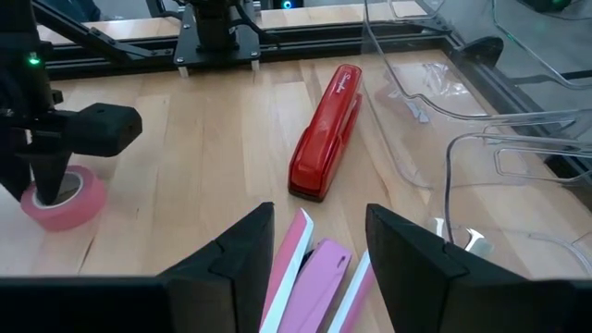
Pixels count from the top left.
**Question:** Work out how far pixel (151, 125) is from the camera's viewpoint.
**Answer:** Maybe 37.4cm.

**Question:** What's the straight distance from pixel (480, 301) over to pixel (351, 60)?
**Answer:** Roughly 46.2cm.

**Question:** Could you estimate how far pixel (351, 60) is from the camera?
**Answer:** I'd estimate 46.9cm.

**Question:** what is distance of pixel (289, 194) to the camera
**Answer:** That's 30.6cm.

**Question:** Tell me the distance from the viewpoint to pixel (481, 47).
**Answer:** Depth: 43.9cm.

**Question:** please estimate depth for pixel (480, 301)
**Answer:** 5.0cm or so.

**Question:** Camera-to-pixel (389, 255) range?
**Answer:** I'd say 8.5cm.

